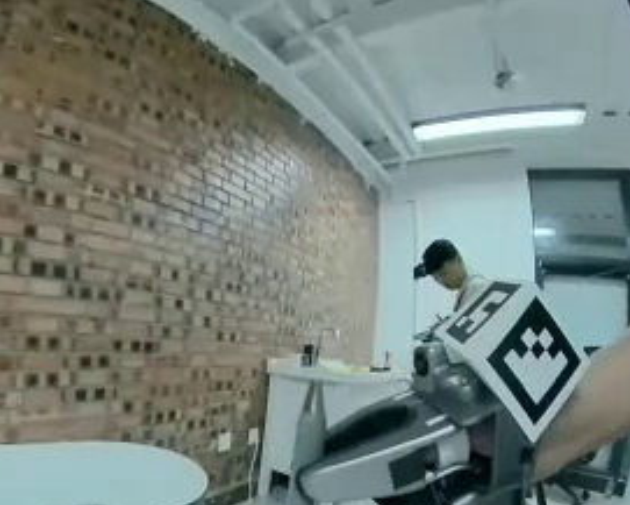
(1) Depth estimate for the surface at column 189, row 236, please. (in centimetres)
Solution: That's 150.2 centimetres.
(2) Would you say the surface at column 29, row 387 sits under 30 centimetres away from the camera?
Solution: No.
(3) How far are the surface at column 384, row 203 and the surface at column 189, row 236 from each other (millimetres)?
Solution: About 2712 millimetres.
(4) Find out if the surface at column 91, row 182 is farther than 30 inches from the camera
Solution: Yes.
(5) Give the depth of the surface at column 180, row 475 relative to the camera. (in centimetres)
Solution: 83.0 centimetres or so.
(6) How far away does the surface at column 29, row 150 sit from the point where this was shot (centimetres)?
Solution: About 91.3 centimetres.
